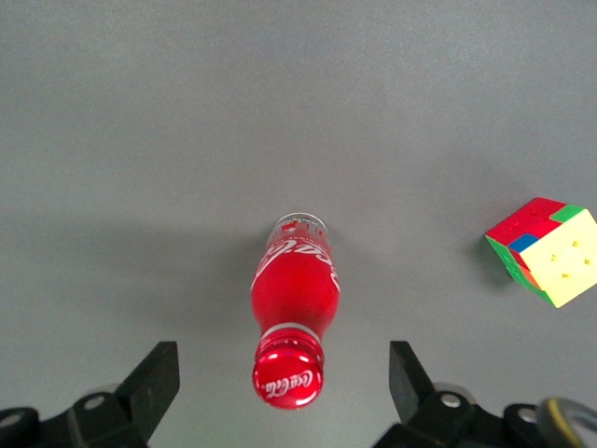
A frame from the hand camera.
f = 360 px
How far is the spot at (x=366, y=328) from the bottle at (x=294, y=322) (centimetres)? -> 18.8cm.
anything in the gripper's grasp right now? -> No, the gripper isn't holding anything.
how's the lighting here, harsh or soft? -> Soft, with faint blurry shadows.
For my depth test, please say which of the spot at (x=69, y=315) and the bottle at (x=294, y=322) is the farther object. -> The spot at (x=69, y=315).
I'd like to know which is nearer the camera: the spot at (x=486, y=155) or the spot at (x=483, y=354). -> The spot at (x=486, y=155).
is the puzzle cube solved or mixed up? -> It's mixed up, with different colours showing on the same face.
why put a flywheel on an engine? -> It stores rotational energy to smooth out the speed between power strokes.
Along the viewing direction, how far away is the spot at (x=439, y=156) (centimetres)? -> 30.0cm.
